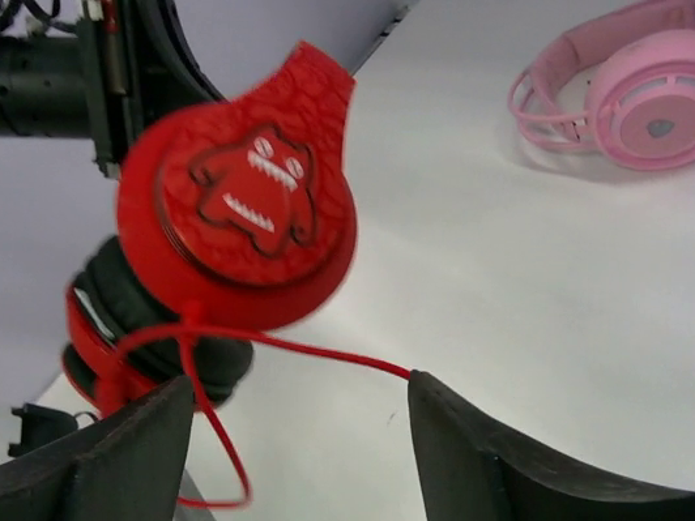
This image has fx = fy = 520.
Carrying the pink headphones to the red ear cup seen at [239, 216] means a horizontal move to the left in the frame.
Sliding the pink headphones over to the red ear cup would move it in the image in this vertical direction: down.
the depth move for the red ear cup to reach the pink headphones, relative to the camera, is farther
